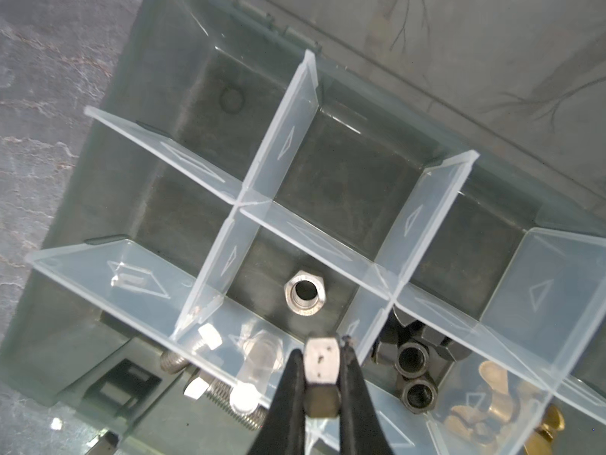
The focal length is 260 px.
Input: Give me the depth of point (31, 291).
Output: 13.2 cm
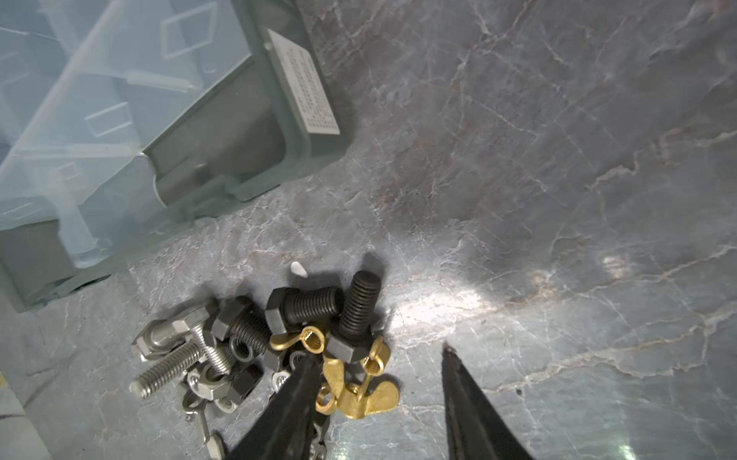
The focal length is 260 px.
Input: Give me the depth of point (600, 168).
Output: 9.9 cm
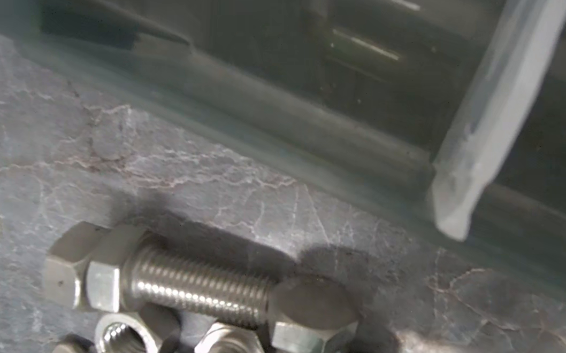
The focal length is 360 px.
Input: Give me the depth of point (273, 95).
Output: 10.7 cm
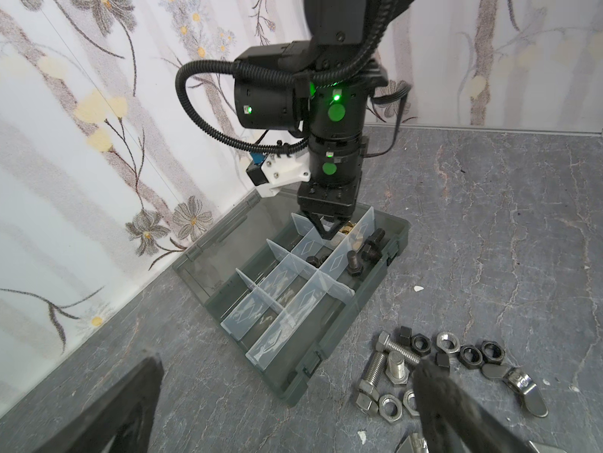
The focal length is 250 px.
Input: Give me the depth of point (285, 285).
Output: 43.2 cm
